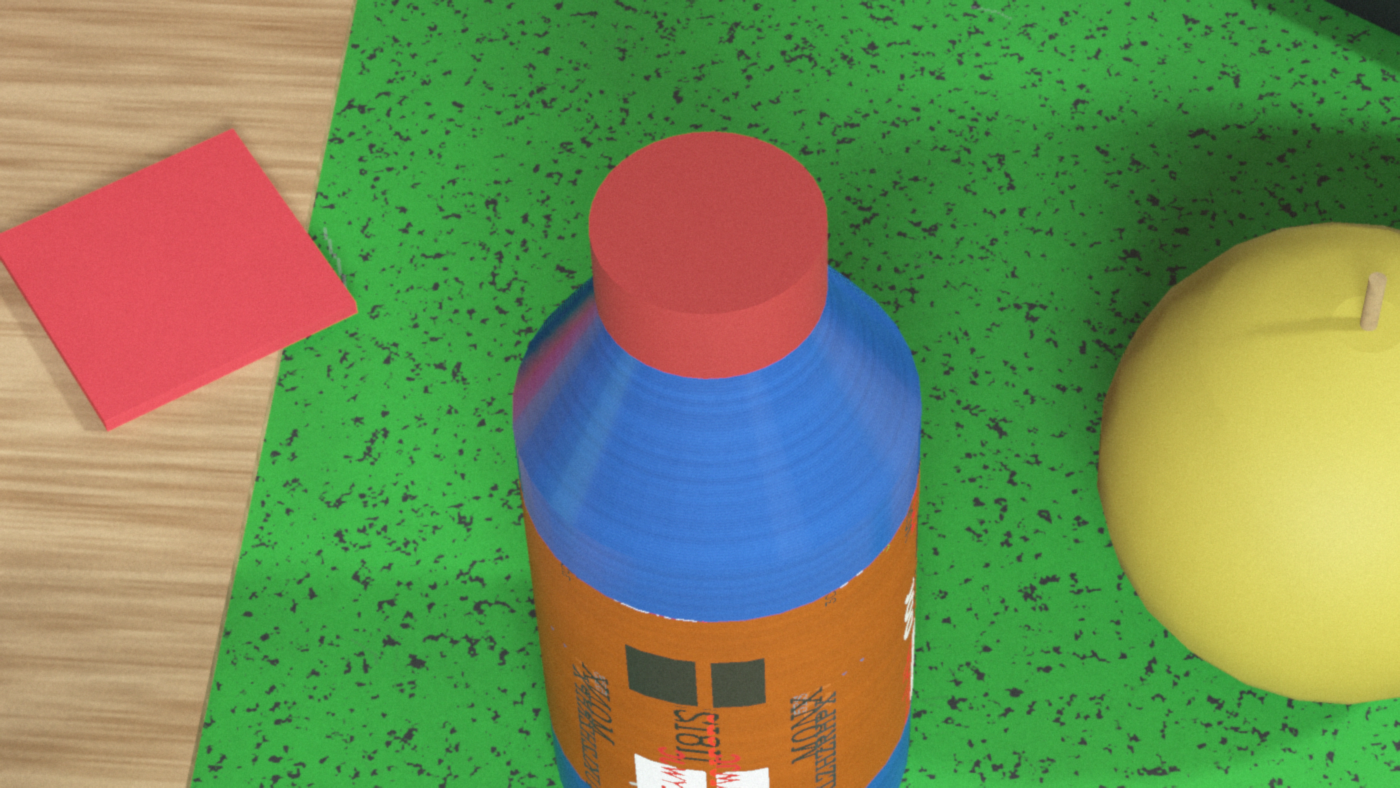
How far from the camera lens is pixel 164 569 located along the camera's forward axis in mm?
533

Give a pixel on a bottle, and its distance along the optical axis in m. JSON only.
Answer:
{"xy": [721, 488], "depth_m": 0.426}

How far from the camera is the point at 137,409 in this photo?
0.551m

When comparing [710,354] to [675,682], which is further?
[675,682]

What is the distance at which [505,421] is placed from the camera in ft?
1.813

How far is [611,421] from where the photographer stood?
1.404 feet

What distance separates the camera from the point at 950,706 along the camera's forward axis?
0.516m

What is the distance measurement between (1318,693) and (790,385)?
0.368ft

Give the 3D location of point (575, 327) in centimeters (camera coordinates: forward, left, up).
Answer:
(43.5, 1.6, 0.9)

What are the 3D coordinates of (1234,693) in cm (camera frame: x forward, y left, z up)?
(51.6, -8.3, -4.6)

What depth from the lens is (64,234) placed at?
0.573m

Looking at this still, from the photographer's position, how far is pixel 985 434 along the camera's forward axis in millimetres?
548

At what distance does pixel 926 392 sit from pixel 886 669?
91 mm

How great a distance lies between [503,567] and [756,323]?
0.440 feet

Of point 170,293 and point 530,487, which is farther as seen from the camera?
point 170,293

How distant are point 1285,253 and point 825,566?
0.097 m

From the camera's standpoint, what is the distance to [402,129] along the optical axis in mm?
593
